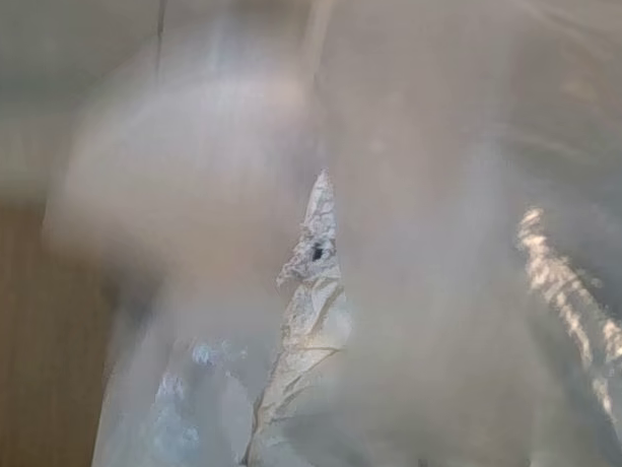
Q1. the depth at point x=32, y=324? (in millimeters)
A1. 792

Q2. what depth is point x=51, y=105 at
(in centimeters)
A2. 80.5

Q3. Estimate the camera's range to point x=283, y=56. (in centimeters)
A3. 82.8

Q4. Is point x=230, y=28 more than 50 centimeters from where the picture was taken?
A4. yes

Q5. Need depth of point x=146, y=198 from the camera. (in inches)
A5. 31.7

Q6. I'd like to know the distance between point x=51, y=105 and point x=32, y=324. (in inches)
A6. 10.5

